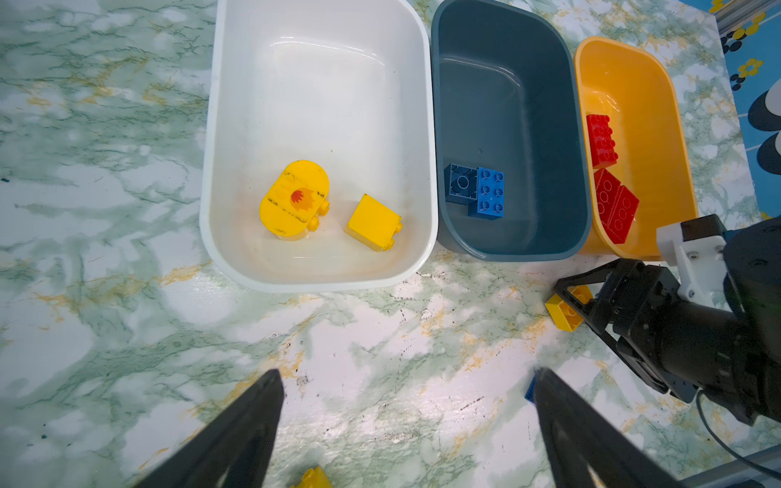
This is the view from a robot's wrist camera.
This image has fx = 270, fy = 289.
With the white tub located at <321, 68> as the fixed target, is the yellow brick located at <375, 222> moved down or up in the image?
[A] up [B] down

[A] up

Is the yellow brick located at <375, 222> too wide to fit in a gripper that opens to 0.025 m?
[A] No [B] Yes

[B] Yes

To end up at the blue brick located at <489, 205>, should the white tub located at <321, 68> be nudged left or right?
[A] right [B] left

[A] right

